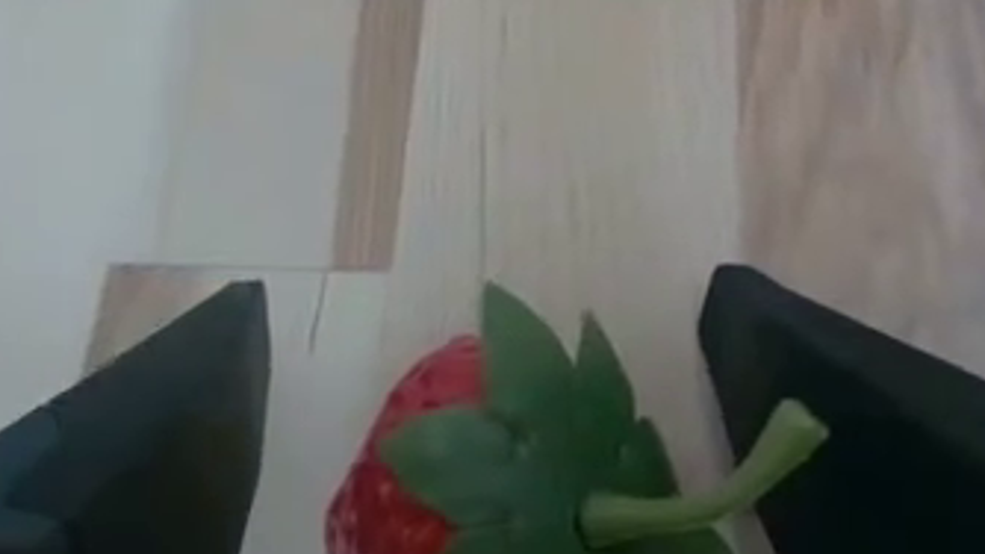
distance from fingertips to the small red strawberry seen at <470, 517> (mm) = 24
